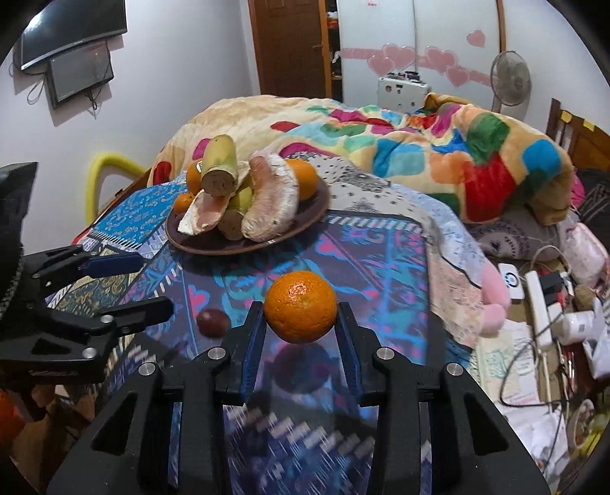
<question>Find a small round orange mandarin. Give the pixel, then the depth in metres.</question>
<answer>(300, 307), 0.104m</answer>
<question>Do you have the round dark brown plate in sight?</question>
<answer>Yes.</answer>
